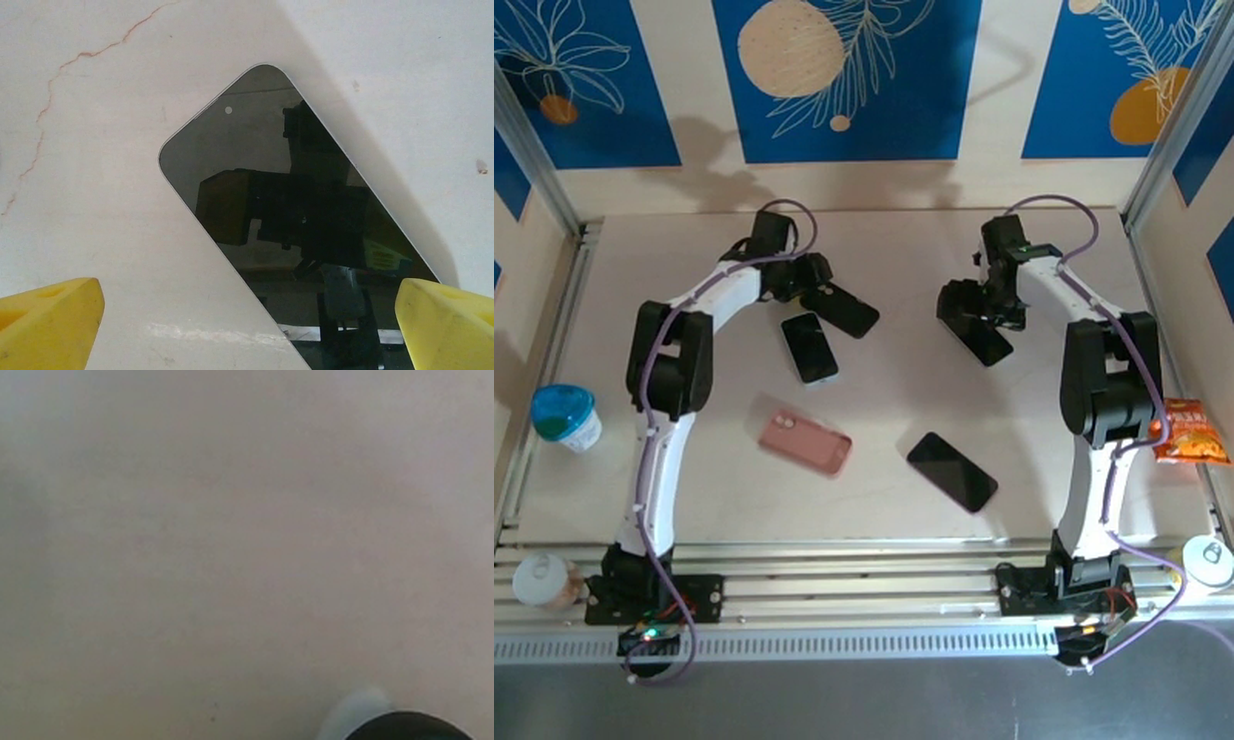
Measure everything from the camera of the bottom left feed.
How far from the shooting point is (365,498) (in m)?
0.110

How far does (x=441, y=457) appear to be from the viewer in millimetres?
115

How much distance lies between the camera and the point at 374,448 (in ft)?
0.361

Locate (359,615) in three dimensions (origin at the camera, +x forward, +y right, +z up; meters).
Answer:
(0.109, 0.017, -0.009)

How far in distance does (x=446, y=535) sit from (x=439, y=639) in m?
0.017

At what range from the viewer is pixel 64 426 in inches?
3.68

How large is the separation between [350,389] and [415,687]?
0.156ft

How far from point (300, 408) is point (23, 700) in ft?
0.174

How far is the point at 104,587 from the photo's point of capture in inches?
3.77

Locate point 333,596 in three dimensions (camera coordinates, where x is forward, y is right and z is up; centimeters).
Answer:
(10.8, 1.3, -0.6)

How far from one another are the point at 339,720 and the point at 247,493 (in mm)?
36

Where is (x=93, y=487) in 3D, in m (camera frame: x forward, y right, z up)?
(0.095, -0.019, 0.008)

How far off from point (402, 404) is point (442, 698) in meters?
0.048

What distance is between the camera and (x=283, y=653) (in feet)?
0.344

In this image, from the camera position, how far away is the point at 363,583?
0.109 metres

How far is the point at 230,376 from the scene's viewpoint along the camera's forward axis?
10.1 centimetres

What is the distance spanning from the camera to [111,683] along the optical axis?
0.096 metres
